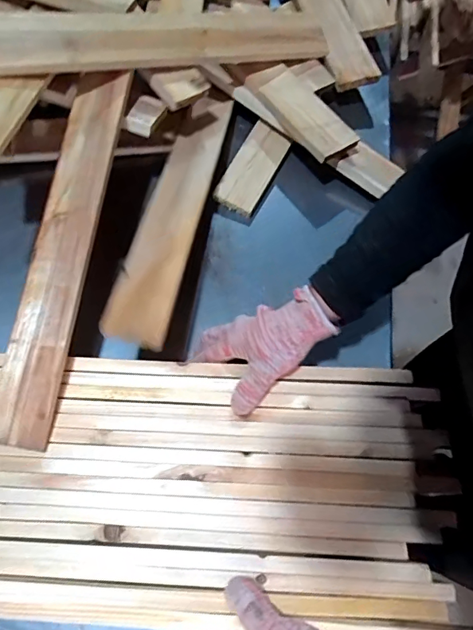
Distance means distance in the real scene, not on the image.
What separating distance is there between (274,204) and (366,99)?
22.7 cm

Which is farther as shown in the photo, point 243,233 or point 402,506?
point 243,233

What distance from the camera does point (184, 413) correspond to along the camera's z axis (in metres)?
0.464

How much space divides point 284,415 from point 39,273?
29.7 centimetres

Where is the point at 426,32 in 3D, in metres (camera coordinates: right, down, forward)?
(0.414, -0.625, 1.050)

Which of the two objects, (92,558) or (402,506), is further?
(402,506)

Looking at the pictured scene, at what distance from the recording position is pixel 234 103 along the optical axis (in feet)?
2.150

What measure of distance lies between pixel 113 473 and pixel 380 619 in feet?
0.882

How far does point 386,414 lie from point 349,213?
28.3 centimetres

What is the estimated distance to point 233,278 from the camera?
0.586m

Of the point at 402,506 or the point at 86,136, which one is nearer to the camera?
the point at 402,506

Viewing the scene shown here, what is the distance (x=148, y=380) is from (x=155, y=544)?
0.518 ft

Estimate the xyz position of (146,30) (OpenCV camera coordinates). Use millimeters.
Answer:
(-110, -343, 537)

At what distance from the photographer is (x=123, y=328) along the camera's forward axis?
0.442 meters

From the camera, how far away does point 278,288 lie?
1.927ft

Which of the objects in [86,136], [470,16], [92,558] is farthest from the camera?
[470,16]

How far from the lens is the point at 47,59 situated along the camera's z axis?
458 mm

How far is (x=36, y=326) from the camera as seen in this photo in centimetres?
45.5

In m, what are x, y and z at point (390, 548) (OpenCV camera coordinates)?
(0.140, 0.215, 0.431)

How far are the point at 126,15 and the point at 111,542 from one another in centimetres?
58.0

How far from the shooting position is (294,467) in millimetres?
452

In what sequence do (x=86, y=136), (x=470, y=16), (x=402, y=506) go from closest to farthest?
(x=402, y=506), (x=86, y=136), (x=470, y=16)

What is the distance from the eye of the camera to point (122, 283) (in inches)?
18.45
